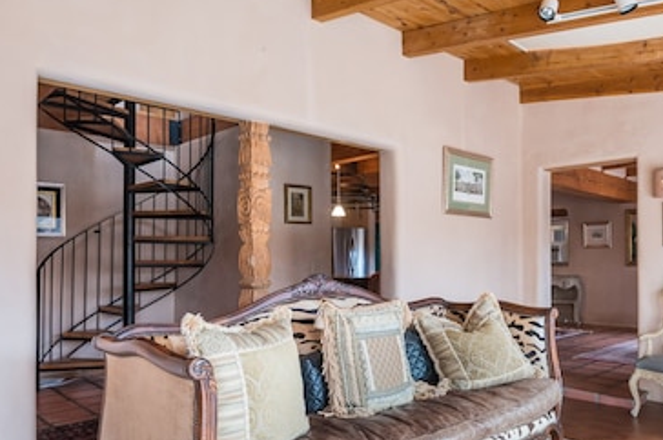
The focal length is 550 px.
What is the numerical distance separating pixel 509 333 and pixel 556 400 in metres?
0.45

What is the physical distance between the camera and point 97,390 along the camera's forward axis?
16.5ft

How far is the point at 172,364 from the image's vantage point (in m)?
1.74

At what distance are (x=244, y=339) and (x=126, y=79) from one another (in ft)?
4.67

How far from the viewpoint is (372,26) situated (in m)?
3.89

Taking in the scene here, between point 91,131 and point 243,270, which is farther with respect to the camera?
point 91,131

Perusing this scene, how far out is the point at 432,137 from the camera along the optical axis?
4261 mm

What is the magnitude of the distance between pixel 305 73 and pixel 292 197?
8.75ft

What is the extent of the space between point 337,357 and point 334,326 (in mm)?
144

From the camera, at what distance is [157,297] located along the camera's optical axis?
627cm

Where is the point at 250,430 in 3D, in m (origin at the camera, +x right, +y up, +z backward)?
(-0.27, -0.72, -1.91)

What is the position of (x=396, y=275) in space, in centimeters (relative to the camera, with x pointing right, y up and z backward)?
(47, -40, -391)

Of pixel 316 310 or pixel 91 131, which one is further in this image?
pixel 91 131

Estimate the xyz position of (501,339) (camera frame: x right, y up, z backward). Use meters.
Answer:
(0.94, -0.66, -2.92)

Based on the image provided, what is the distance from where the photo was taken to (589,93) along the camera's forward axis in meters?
4.63

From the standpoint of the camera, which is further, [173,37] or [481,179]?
[481,179]

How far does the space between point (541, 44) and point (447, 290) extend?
1930 mm

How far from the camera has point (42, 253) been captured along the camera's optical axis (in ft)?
19.5

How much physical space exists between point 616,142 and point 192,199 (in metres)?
4.35

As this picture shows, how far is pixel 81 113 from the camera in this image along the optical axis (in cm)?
497

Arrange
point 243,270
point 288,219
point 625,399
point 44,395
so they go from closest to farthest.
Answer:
point 243,270 < point 625,399 < point 44,395 < point 288,219

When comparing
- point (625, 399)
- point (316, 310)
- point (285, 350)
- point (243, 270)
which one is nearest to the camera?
point (285, 350)

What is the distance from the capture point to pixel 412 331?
3.05m
